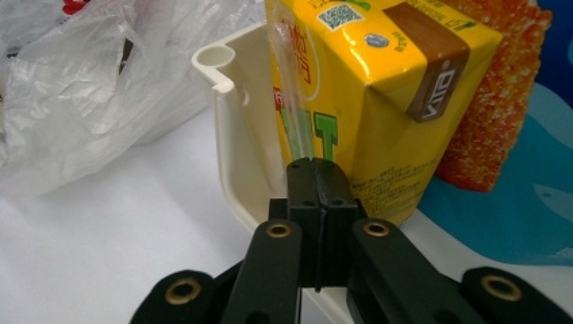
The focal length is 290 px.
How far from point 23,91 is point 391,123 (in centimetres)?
16.5

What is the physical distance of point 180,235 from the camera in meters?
0.164

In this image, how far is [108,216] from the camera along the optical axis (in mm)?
175

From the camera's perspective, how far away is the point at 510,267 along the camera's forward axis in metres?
0.142

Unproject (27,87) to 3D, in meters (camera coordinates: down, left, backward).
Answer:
(-0.036, 0.124, -0.140)

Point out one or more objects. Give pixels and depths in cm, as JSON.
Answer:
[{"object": "tray wall", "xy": [233, 114], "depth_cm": 11.9}, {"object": "orange packet", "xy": [502, 101], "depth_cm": 10.0}, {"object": "yellow drink carton", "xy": [379, 101], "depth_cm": 7.1}]

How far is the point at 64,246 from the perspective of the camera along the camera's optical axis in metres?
0.165

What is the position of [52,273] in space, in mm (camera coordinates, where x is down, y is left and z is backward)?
(59, 125, -155)

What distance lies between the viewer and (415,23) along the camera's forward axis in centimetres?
7.3

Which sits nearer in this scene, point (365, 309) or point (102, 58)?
point (365, 309)

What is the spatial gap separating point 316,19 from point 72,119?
0.127 m

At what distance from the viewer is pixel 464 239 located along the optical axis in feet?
0.479

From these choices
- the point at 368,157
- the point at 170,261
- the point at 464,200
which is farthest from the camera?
the point at 170,261

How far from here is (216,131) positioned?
12.6 cm

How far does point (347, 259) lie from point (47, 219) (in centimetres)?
18.9

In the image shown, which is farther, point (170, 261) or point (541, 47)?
point (170, 261)

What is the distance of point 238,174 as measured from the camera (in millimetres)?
141
